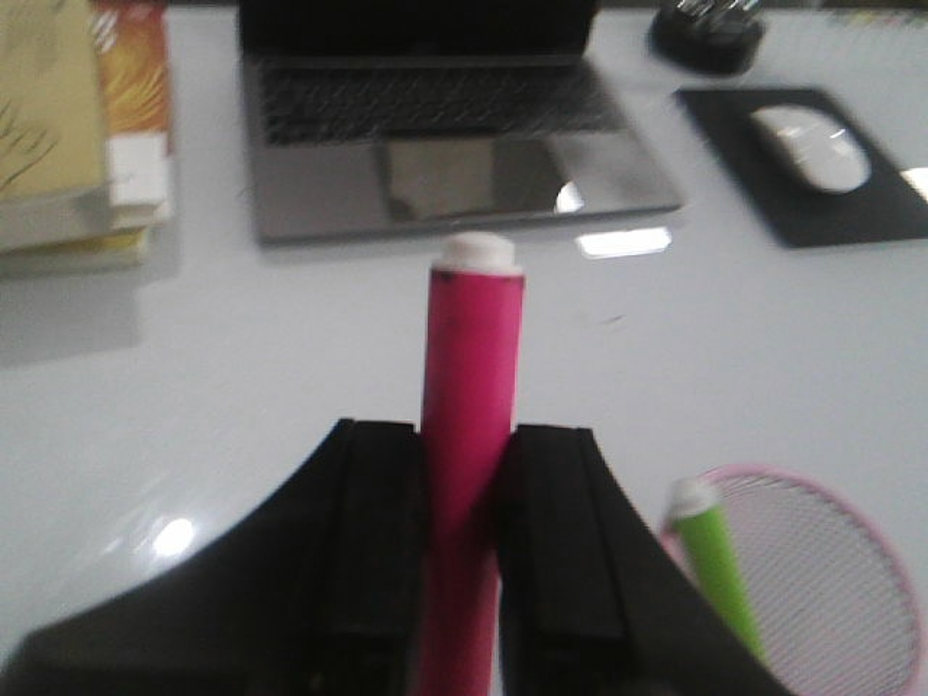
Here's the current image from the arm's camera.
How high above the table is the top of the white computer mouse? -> about 2.7 cm
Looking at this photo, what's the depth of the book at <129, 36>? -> about 51.7 cm
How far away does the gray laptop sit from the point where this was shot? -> about 54.2 cm
